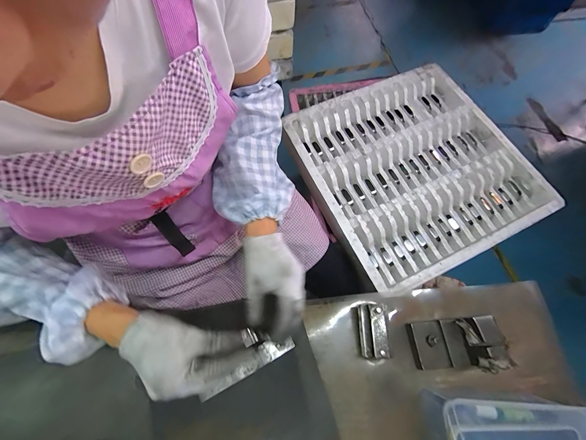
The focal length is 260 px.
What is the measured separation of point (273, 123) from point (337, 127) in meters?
0.42

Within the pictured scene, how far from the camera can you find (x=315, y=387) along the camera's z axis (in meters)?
0.36

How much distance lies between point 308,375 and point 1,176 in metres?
0.39

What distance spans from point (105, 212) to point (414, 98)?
2.824 feet

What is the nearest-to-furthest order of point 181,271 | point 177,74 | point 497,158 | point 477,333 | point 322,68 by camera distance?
point 177,74, point 477,333, point 181,271, point 497,158, point 322,68

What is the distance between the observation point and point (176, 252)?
443 millimetres

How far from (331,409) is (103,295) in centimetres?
33.1

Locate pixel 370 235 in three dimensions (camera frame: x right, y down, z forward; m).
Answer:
(0.185, 0.037, 0.610)

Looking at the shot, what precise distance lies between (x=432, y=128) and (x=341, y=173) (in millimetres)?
307

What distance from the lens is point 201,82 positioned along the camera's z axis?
0.24 metres

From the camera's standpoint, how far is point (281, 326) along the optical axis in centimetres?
32.4

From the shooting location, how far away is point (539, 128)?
1623mm

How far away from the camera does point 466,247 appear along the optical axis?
1.970 feet

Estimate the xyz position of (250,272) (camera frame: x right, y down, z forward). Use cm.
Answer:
(-5.4, 6.7, 32.6)

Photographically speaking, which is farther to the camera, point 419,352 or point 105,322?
point 419,352

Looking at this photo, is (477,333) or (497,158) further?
(497,158)

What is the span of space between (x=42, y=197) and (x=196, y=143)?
0.447ft

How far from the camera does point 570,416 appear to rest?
31.7cm

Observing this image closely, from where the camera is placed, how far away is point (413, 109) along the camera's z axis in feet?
2.58

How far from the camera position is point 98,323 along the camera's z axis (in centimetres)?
27.7

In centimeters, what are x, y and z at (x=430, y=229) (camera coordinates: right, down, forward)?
(34.8, 2.5, 64.8)

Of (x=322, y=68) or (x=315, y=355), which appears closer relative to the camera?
(x=315, y=355)

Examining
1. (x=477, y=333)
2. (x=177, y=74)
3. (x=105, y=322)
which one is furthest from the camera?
(x=477, y=333)
